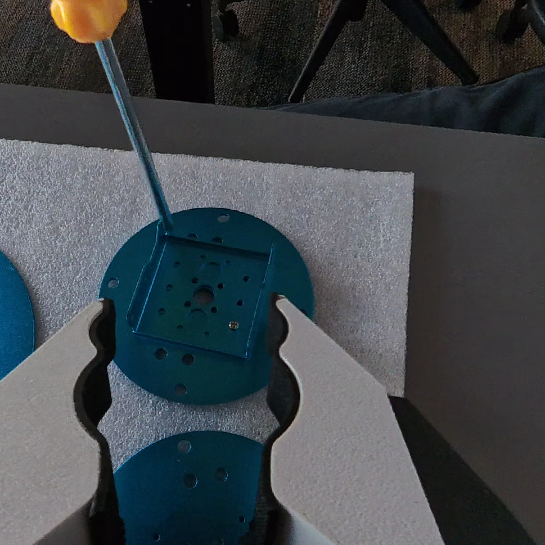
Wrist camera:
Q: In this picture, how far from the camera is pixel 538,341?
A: About 17.5cm.
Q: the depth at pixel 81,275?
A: Maybe 17.1cm.
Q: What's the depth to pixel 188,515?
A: That's 13.0cm.
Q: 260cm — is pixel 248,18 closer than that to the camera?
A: Yep
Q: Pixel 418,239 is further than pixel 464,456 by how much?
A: My estimate is 4.0cm.
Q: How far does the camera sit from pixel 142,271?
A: 16.8cm or so.
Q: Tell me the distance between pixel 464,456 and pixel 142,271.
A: 12.7cm
